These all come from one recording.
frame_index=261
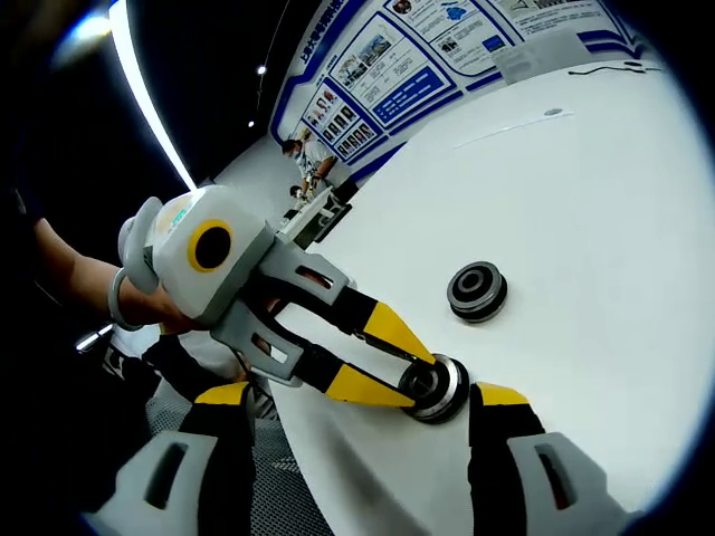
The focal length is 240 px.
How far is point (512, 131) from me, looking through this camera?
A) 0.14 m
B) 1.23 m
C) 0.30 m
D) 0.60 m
C)
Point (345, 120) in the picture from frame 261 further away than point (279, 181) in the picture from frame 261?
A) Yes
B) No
B)
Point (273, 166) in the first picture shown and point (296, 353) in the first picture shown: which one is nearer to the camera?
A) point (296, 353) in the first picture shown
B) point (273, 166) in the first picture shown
A)
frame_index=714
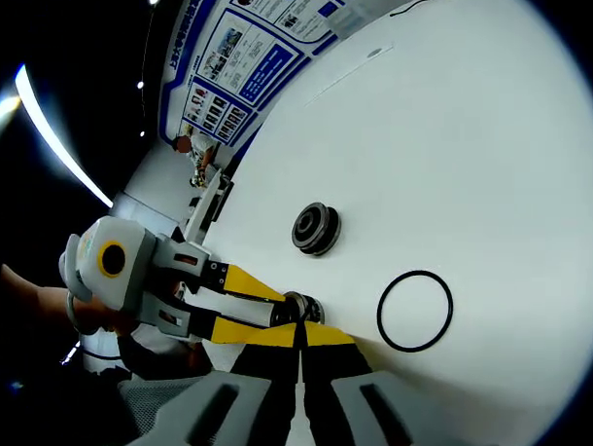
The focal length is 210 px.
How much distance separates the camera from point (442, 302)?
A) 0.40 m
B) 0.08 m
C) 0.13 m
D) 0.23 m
B)
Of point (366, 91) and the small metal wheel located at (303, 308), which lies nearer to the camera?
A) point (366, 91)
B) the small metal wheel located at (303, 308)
B)
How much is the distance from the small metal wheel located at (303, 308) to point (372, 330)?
0.05 m
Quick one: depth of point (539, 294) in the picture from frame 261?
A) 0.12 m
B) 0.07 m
A)
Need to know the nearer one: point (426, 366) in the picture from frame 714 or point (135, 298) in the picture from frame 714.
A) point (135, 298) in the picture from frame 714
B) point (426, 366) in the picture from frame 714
B)
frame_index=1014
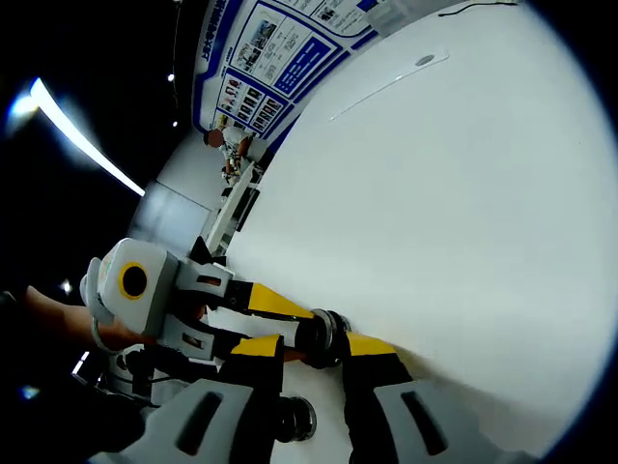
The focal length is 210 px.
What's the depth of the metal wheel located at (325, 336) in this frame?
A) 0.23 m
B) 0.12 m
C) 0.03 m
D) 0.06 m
B)
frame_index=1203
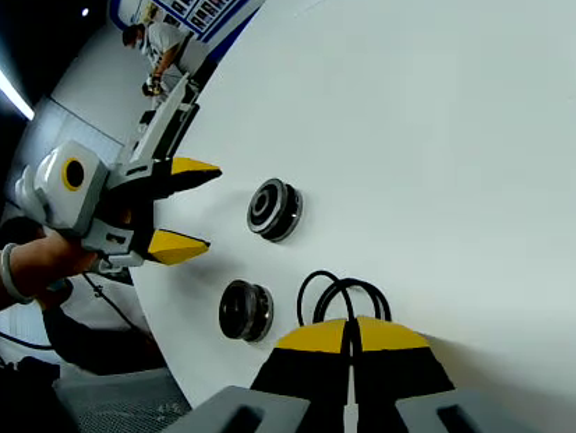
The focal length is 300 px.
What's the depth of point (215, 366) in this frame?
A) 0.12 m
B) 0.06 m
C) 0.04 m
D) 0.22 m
D)
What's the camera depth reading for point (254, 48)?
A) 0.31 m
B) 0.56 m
B)
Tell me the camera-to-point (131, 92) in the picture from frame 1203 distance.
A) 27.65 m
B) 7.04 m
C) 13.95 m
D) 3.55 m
D)
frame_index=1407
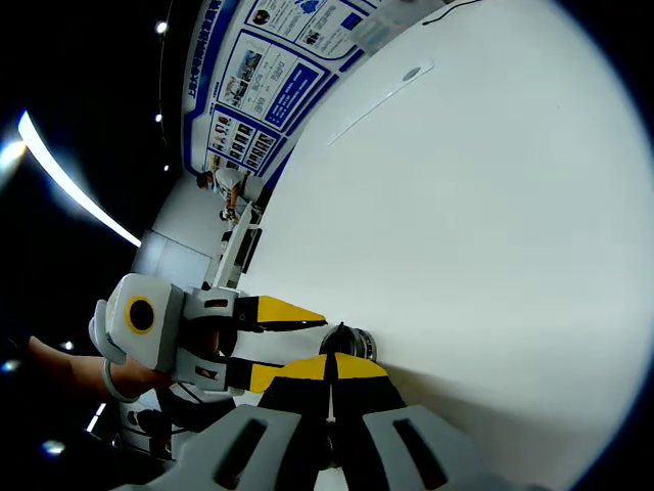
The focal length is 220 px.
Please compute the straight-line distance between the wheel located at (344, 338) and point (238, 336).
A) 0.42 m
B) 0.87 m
A)
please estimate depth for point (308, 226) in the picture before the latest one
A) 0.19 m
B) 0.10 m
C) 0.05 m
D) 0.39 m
A)
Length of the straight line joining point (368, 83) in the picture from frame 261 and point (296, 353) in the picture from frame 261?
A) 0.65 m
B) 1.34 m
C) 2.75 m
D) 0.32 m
C)
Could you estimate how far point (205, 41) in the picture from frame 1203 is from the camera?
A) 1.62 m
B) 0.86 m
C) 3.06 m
C)
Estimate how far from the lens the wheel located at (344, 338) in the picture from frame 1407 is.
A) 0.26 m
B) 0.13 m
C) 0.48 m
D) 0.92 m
B)
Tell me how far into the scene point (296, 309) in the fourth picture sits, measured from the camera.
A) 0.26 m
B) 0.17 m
B)
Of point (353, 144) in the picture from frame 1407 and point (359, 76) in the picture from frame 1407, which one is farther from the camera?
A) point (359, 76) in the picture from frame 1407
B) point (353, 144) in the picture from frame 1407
A)
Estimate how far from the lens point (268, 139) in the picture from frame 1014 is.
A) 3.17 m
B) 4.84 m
A)
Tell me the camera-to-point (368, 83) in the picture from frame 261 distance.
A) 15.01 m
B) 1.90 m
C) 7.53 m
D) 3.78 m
B)
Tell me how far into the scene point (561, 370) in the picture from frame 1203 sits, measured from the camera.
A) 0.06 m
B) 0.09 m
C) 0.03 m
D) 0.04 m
A)
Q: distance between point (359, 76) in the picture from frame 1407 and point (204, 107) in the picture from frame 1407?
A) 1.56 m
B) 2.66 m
B)
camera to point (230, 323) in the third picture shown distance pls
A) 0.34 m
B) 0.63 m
A)
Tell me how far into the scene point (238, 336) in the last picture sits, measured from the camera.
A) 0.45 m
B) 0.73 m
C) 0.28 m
A)
